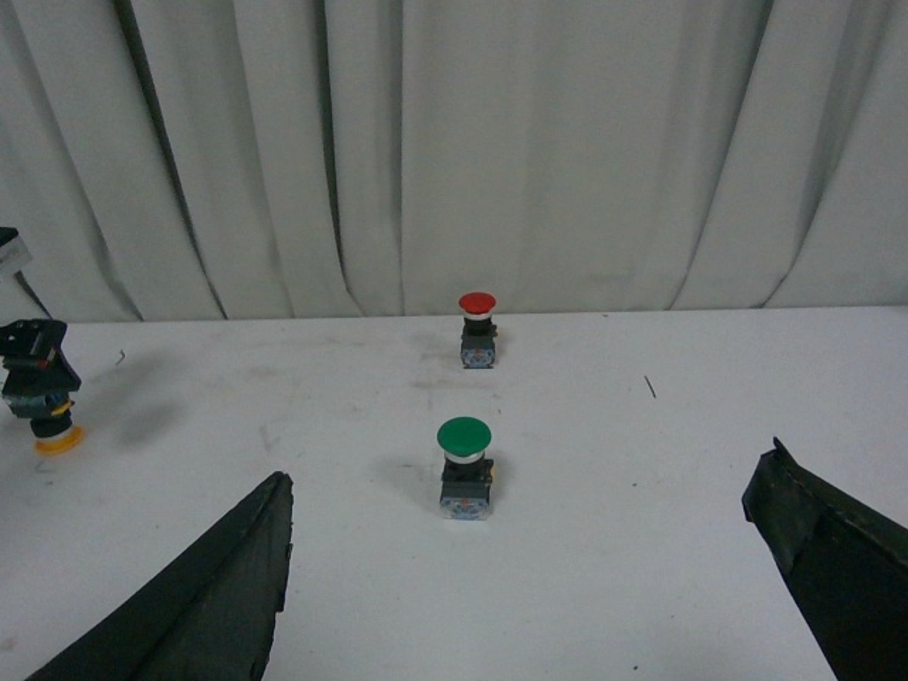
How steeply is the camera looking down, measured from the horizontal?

31°

